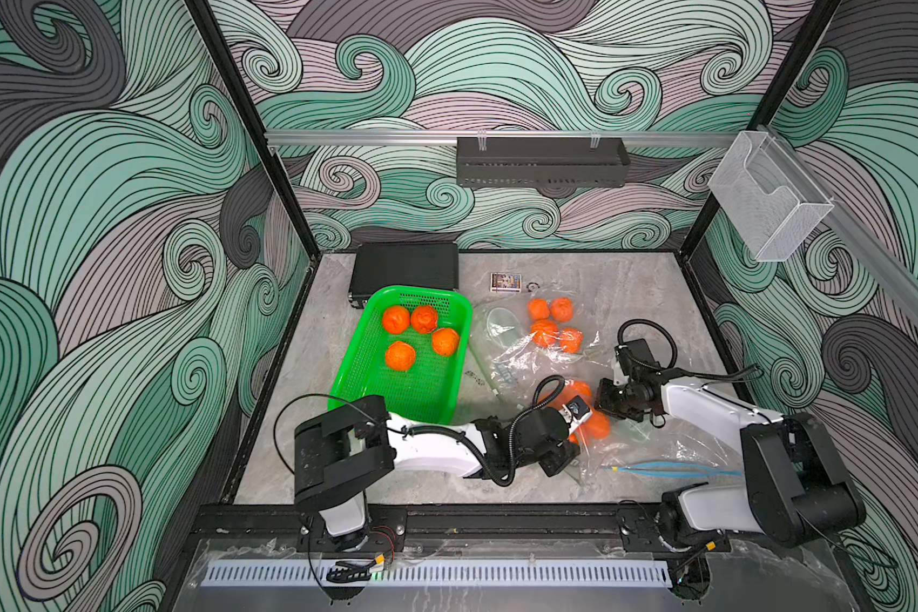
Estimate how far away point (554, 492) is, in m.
0.809
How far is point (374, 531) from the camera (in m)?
0.741
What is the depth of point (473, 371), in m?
0.973
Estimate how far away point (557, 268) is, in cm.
119.5
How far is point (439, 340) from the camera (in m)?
0.951
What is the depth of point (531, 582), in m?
0.704
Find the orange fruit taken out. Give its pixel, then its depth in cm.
(396, 319), 98.7 cm
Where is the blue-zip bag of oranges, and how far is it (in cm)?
(640, 457), 83.6 cm
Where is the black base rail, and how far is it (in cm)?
(386, 525), 74.5 cm
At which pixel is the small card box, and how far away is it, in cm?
(500, 282), 113.5 cm
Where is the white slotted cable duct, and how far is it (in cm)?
(398, 574), 71.0 cm
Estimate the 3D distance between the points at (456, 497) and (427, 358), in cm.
32.4
